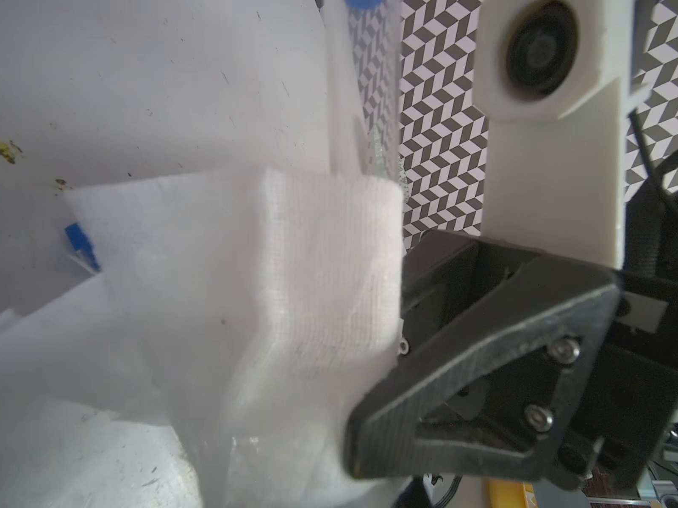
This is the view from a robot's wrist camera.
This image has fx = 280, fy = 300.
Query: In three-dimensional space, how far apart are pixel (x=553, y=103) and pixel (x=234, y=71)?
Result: Around 0.273 meters
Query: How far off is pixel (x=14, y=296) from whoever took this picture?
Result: Around 0.116 meters
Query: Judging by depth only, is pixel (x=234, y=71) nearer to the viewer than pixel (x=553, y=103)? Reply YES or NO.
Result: NO
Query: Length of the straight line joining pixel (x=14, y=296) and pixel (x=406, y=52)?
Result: Around 0.592 meters
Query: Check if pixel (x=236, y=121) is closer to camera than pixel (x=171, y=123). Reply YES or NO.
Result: NO
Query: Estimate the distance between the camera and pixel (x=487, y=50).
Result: Around 0.086 meters
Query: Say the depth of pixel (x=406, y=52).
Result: Around 0.522 meters
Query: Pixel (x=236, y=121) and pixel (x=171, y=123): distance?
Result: Around 0.067 meters
